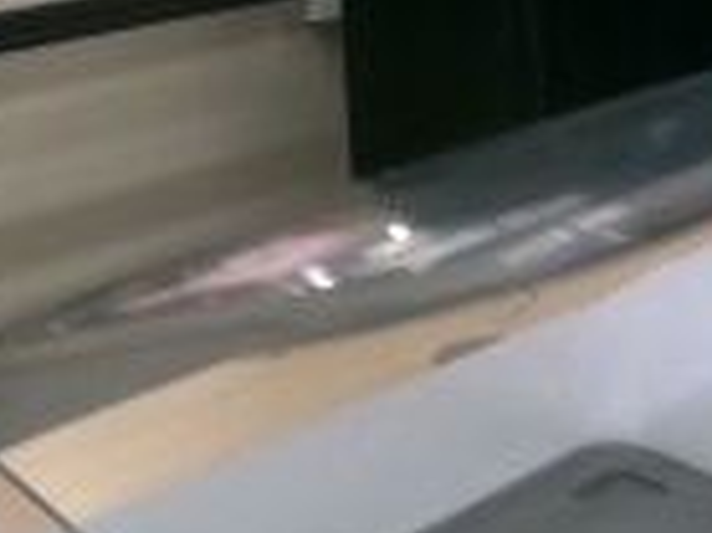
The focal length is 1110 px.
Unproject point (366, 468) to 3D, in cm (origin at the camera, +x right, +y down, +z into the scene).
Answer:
(0.2, 5.9, 32.0)

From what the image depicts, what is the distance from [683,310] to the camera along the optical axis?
356mm

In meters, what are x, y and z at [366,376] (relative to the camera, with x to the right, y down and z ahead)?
(0.002, 0.031, 0.308)

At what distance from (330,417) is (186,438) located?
1.76 inches

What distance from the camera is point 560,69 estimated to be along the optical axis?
149.2 centimetres

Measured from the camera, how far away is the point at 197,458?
284mm

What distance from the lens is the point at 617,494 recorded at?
348mm

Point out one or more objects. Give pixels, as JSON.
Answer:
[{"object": "lid", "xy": [576, 181]}]

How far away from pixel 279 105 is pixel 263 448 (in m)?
1.485

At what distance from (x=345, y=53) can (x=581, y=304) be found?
107.1cm

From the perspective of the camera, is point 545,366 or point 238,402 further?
point 545,366

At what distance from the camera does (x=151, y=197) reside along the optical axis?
1639mm

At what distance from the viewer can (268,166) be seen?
1.766m

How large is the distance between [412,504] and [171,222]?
137.8 cm

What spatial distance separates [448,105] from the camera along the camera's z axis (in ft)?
4.900

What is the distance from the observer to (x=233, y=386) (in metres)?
0.284

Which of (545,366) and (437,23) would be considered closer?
(545,366)

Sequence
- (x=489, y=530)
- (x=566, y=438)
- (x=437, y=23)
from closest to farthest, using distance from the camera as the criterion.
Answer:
(x=489, y=530) → (x=566, y=438) → (x=437, y=23)
